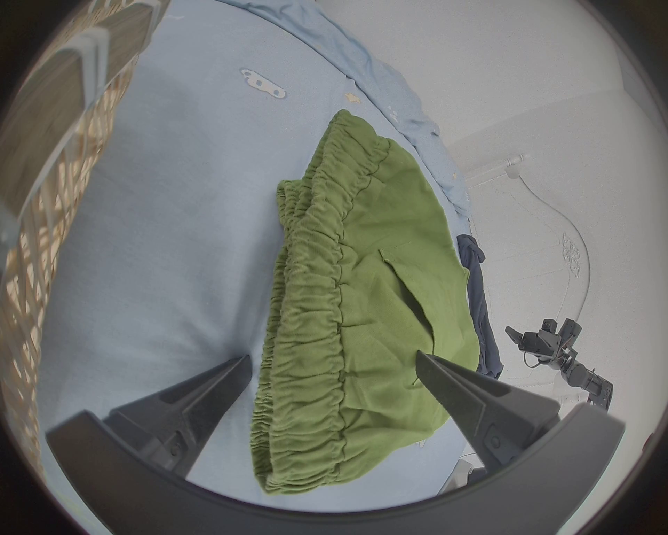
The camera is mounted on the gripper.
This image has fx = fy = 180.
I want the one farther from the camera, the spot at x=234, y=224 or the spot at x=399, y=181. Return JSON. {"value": "spot at x=399, y=181"}
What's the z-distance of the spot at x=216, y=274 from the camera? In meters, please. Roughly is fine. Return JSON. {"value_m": 0.07}
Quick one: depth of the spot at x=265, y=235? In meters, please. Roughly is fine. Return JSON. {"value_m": 0.09}
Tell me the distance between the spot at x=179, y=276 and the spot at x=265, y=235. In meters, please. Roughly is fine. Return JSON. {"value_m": 0.05}
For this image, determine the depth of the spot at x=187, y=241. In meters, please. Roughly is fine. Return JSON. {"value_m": 0.07}
